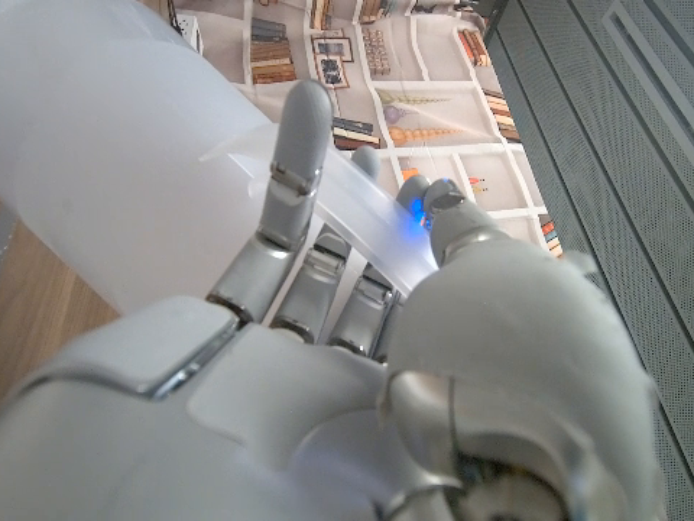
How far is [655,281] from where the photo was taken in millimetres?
1116

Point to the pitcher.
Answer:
[117,159]

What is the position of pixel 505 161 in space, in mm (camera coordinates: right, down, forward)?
(405, -232, 797)

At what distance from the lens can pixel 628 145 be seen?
121.6 cm

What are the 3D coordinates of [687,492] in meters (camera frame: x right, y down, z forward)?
(1.179, 0.742, 1.007)

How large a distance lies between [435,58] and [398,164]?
1.281 ft

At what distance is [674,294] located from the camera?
1054 millimetres

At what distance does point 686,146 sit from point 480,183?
0.889 meters

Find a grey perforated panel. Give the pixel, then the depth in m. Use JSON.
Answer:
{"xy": [683, 159], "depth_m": 1.031}

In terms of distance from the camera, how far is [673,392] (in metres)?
1.059

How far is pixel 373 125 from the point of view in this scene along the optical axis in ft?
2.584

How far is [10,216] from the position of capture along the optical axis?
0.319 metres

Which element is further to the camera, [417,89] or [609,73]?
[609,73]

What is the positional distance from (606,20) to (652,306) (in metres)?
1.113

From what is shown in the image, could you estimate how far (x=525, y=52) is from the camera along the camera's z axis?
1801 millimetres

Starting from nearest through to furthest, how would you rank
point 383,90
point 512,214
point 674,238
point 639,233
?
point 512,214, point 383,90, point 674,238, point 639,233

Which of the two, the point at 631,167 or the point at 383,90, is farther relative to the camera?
the point at 631,167

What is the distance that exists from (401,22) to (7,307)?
1048 millimetres

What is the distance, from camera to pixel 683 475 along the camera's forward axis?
1020 millimetres
